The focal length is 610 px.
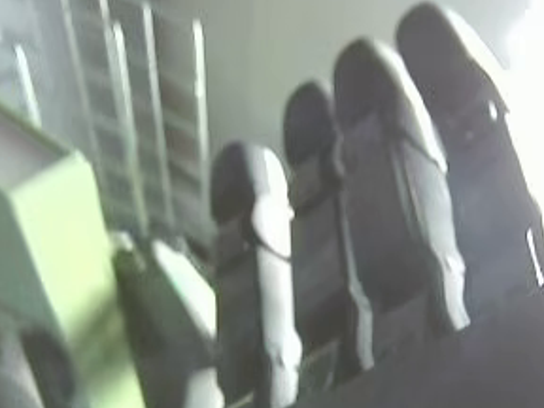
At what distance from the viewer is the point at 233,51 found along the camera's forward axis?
1.674 feet

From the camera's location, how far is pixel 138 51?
49.7 cm

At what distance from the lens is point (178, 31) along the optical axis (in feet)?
1.669

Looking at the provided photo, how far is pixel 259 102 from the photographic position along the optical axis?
53.6 cm
